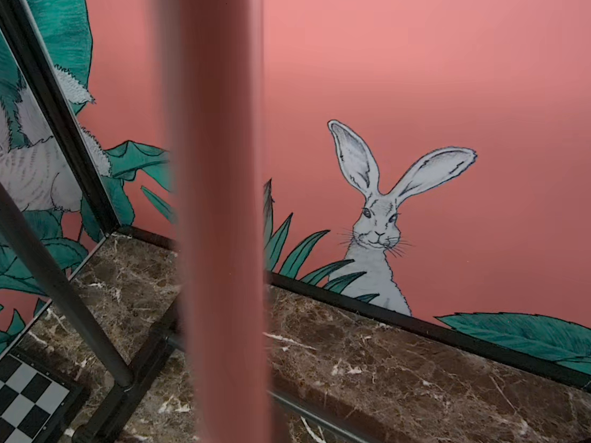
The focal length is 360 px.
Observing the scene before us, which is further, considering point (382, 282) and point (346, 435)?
point (382, 282)

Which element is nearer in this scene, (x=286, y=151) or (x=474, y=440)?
(x=474, y=440)

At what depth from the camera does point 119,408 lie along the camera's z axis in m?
0.46

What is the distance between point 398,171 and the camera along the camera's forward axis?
46.8 cm

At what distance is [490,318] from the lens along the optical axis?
0.57 meters

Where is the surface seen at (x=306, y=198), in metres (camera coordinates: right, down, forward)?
(0.012, -0.031, 0.539)

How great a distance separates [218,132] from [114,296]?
0.65 metres

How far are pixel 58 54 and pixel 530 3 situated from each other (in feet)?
1.92

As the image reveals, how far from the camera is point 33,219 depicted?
22.54 inches

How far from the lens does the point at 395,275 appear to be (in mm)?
582

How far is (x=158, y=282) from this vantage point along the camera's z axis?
0.62 m

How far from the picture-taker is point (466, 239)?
500 mm

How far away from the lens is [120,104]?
53.0cm

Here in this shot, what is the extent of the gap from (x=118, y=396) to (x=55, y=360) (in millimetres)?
152

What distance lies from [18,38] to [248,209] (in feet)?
2.02

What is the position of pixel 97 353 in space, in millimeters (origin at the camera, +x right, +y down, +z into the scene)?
(-237, 147, 402)

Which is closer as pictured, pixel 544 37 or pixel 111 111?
pixel 544 37
